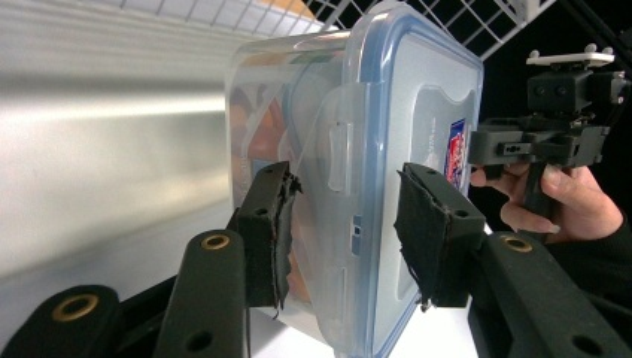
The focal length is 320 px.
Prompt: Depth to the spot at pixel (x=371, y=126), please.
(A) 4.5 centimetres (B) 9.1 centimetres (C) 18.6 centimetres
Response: (B)

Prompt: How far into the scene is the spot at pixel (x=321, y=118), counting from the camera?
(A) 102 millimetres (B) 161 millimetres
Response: (A)

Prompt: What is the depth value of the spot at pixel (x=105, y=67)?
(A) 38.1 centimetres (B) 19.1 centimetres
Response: (B)

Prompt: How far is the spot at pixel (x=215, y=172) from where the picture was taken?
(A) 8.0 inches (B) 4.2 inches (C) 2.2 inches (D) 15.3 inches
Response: (A)

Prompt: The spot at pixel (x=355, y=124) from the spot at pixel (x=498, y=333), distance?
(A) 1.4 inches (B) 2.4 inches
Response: (B)

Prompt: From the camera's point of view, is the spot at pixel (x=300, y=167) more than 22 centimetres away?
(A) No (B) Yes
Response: (A)

